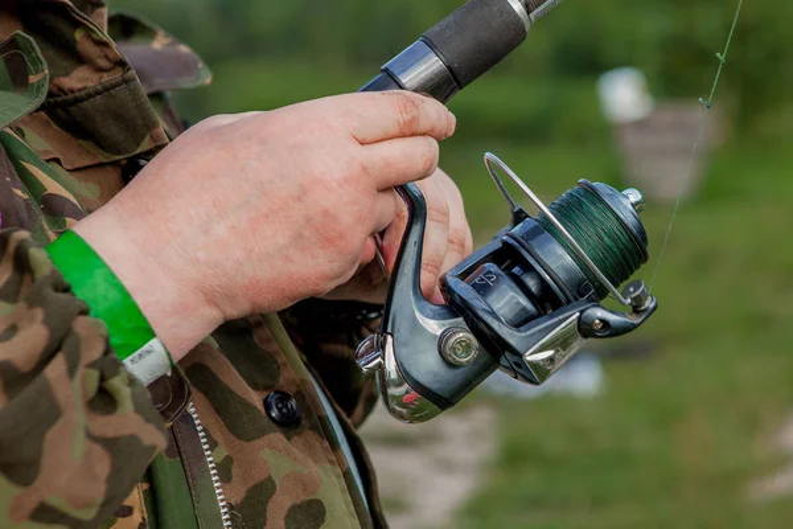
is the fishing reel @ (508, 296) nearer to camera compared to the surface at (348, 307)
Return a boolean.
=> true
Let me know the depth of the surface at (287, 237). Give it in m. Reply in plain English.
=> The depth of the surface at (287, 237) is 0.604 m.
Less than 0.4 m between the lens and the surface at (259, 265)? Return a boolean.
=> false
Give an estimate of the distance between the surface at (259, 265) and the fishing reel @ (508, 296). Give it in m. Reply in plain English.
=> The surface at (259, 265) and the fishing reel @ (508, 296) are 0.119 m apart.
Tell me if the surface at (68, 454) is nearer to the camera than 1 m. Return a boolean.
=> true
